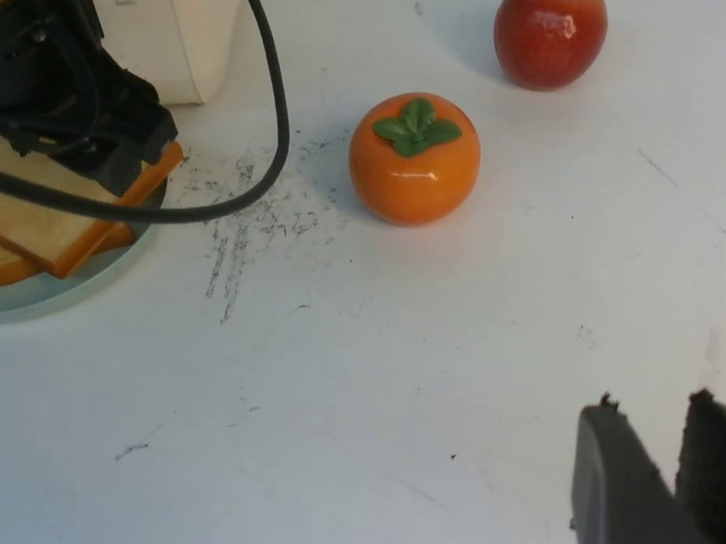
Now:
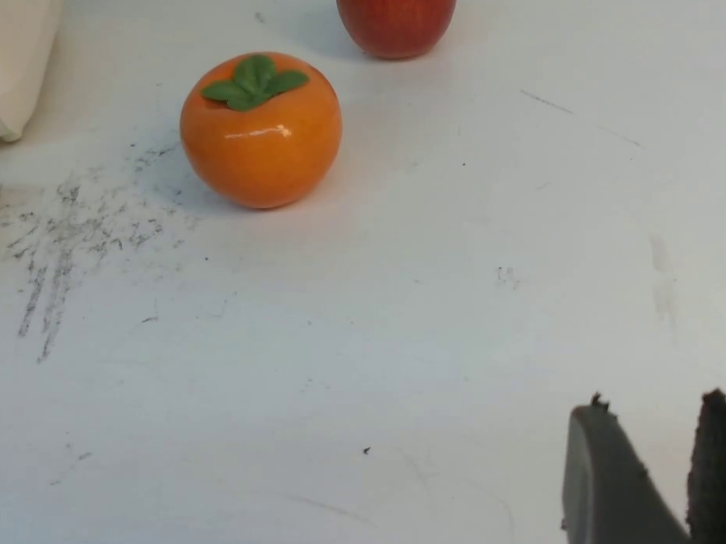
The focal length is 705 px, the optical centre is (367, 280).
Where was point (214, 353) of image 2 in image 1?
[350, 348]
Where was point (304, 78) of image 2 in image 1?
[458, 133]
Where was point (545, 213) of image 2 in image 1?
[630, 284]
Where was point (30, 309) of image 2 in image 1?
[215, 274]
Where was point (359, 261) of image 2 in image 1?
[470, 292]
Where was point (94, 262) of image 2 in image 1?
[264, 243]
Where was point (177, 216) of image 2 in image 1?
[330, 214]
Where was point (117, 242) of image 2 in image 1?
[283, 228]
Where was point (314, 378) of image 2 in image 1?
[422, 388]
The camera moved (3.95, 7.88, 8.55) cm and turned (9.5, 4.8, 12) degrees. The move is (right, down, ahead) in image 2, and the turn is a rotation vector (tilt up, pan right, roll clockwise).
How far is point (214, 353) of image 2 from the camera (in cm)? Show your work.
Same point in image 1: (350, 348)
Lens distortion: small
Without the rotation = (350, 348) rotated by (-9.5, -4.8, -12) degrees = (317, 477)
Parallax in y = 477 − 353 = 124 px
Pixels from centre = 477 − 280 = 197 px
Depth = (focal length × move down − pixels from centre × move ahead) ÷ parallax = (705 × 7.88 − 197 × 8.55) ÷ 124 = (5555.4 − 1684.35) ÷ 124 = 3871.05 ÷ 124 = 31.2 cm
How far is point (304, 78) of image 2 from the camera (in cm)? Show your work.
Same point in image 1: (458, 133)
Lens distortion: small
Without the rotation = (458, 133) rotated by (-9.5, -4.8, -12) degrees = (378, 243)
Parallax in y = 243 − 78 = 165 px
Pixels from centre = 243 − 280 = -37 px
Depth = (focal length × move down − pixels from centre × move ahead) ÷ parallax = (705 × 7.88 − (-37) × 8.55) ÷ 165 = (5555.4 − (-316.35)) ÷ 165 = 5871.75 ÷ 165 = 35.6 cm
